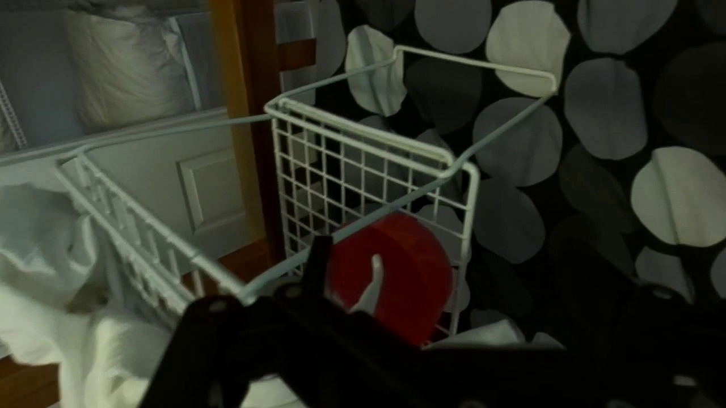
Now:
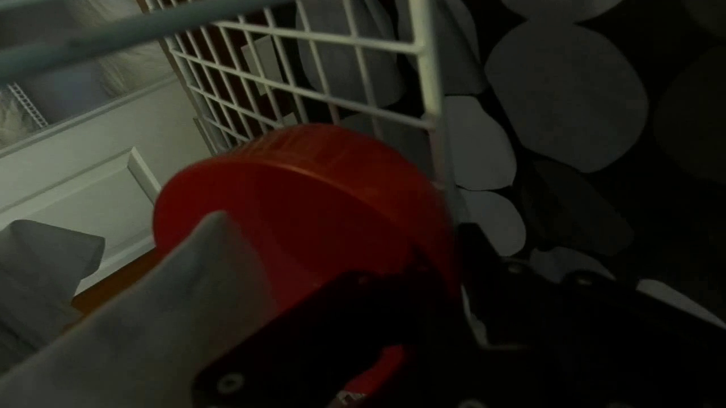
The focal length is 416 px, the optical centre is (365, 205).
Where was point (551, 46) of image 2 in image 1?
[497, 196]
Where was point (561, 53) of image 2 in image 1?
[502, 201]
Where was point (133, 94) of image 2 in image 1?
[124, 134]
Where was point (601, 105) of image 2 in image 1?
[519, 232]
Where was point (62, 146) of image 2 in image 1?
[45, 169]
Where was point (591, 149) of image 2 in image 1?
[512, 254]
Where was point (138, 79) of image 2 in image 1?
[125, 119]
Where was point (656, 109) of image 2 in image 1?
[545, 239]
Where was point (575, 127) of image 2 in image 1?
[505, 240]
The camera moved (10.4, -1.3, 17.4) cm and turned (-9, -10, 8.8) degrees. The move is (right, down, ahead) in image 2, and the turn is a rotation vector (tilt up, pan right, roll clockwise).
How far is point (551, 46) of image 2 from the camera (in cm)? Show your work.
Same point in image 1: (497, 196)
Lens distortion: small
With the camera's turn undone = (497, 196) rotated by (9, 10, -8.8) degrees = (578, 99)
Disparity in y = 99 − 46 = 53 px
Pixels from centre = 99 − 205 = -106 px
Depth = (focal length × move down − pixels from centre × move ahead) / disparity = (416 × (-1.3) − (-106) × 17.4) / 53 = (-540.8 − (-1844.4)) / 53 = 1303.6 / 53 = 24.6 cm
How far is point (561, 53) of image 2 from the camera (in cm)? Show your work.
Same point in image 1: (502, 201)
Lens distortion: small
With the camera's turn undone = (502, 201) rotated by (9, 10, -8.8) degrees = (584, 103)
Disparity in y = 103 − 53 = 50 px
Pixels from centre = 103 − 205 = -102 px
Depth = (focal length × move down − pixels from centre × move ahead) / disparity = (416 × (-1.3) − (-102) × 17.4) / 50 = (-540.8 − (-1774.8)) / 50 = 1234 / 50 = 24.7 cm
